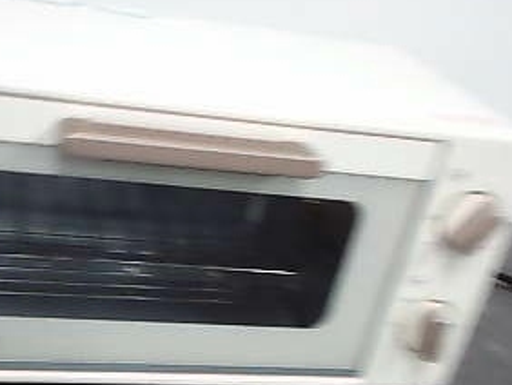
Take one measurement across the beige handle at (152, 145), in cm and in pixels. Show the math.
Actual size ≈ 13.1 cm
Opposite edges: (61, 135), (321, 164)
Size in pixels = √((321 − 61)² + (164 − 135)²) = 262 px
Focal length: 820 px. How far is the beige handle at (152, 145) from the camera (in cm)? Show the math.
Distance = focal length × actual size / size in pixels = 820 × 13.1 / 262 = 41.0 cm
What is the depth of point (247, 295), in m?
0.493
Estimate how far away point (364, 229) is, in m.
0.481
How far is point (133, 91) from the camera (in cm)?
41.4
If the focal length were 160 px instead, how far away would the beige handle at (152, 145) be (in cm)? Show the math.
Distance = focal length × actual size / size in pixels = 160 × 13.1 / 262 = 8.0 cm
